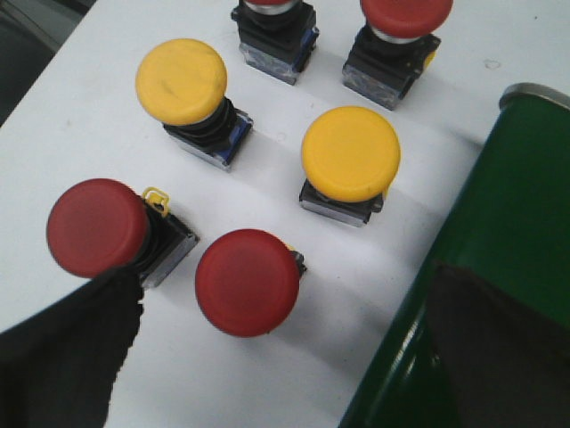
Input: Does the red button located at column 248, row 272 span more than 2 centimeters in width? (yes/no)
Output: yes
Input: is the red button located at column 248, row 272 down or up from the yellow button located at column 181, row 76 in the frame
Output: down
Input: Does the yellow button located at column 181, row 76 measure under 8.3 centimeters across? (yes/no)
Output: yes
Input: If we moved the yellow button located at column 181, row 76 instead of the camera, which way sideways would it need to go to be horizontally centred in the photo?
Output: right
